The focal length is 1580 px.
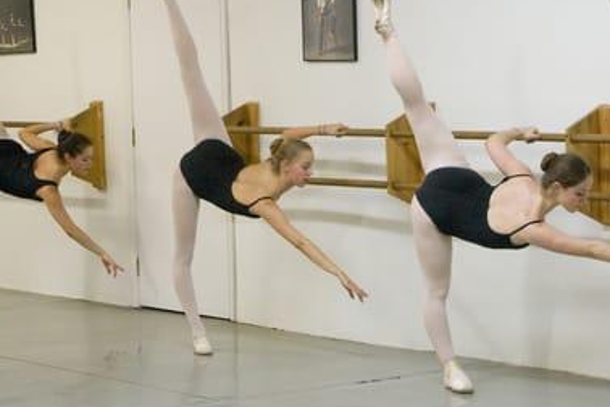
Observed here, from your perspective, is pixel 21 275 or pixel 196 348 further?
pixel 21 275

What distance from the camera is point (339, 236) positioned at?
8.17 m

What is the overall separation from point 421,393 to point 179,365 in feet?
4.45

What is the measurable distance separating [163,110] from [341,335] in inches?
74.4

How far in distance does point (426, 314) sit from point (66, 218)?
7.73ft

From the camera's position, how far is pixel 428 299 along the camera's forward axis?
672cm

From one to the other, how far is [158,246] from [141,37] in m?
1.24

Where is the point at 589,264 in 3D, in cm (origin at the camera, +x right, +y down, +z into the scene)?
(126, 27, 692)

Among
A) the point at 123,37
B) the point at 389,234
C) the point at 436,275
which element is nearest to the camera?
the point at 436,275

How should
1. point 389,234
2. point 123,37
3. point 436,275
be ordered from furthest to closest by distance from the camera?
point 123,37
point 389,234
point 436,275

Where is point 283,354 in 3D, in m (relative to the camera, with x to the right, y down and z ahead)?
(-0.11, 0.74, 7.74)

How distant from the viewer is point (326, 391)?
22.2ft

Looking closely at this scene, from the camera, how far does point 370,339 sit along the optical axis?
8031 mm

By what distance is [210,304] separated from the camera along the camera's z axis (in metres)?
9.03

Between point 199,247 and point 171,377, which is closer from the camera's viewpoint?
point 171,377

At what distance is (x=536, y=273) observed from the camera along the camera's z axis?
23.5ft

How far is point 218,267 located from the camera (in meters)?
8.95

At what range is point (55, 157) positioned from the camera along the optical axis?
341 inches

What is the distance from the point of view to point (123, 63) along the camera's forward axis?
9492 millimetres

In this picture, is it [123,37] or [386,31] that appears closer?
[386,31]

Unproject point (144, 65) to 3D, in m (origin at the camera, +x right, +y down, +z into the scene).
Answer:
(-0.95, -0.82, 9.35)

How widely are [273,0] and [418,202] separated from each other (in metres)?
2.19

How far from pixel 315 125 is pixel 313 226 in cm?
54
